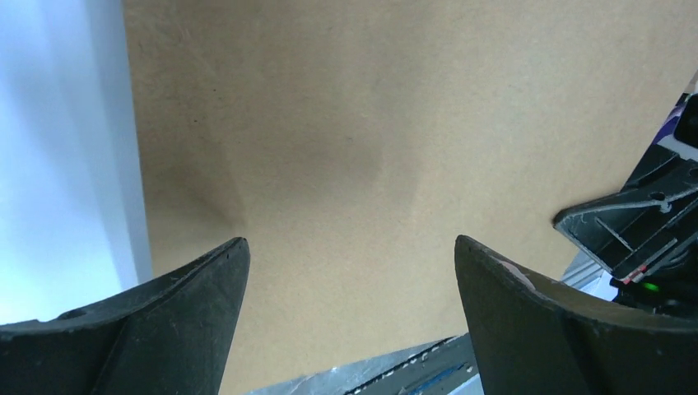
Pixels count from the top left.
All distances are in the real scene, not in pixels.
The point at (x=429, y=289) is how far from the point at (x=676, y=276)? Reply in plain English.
approx 0.237 m
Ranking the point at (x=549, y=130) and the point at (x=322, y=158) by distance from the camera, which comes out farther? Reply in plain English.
The point at (x=549, y=130) is further away.
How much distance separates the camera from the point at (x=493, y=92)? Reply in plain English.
Depth: 0.178 m.
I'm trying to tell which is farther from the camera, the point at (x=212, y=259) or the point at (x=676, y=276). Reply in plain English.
Farther: the point at (x=676, y=276)
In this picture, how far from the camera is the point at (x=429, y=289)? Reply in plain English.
It's roughly 0.260 m from the lens.
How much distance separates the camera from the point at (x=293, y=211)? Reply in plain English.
It's roughly 0.167 m from the lens.
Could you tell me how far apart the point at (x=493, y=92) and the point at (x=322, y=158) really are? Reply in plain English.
~0.094 m
